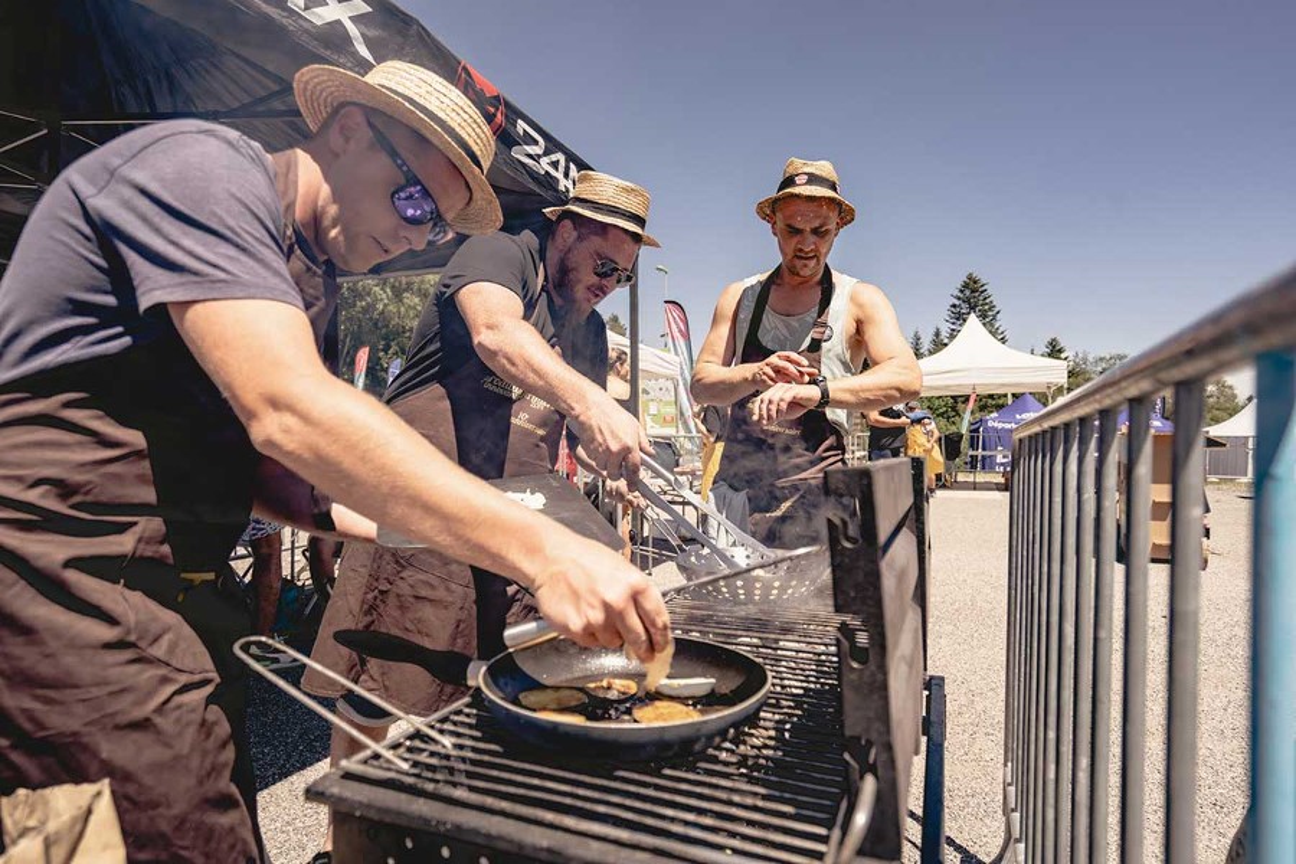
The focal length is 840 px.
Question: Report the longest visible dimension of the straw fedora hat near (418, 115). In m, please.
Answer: 0.274

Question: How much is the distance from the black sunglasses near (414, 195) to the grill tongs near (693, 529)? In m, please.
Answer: 0.721

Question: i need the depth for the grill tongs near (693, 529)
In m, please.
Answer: 1.393

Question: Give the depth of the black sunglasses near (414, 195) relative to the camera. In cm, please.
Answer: 90.5

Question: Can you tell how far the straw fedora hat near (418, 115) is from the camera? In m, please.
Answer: 0.877

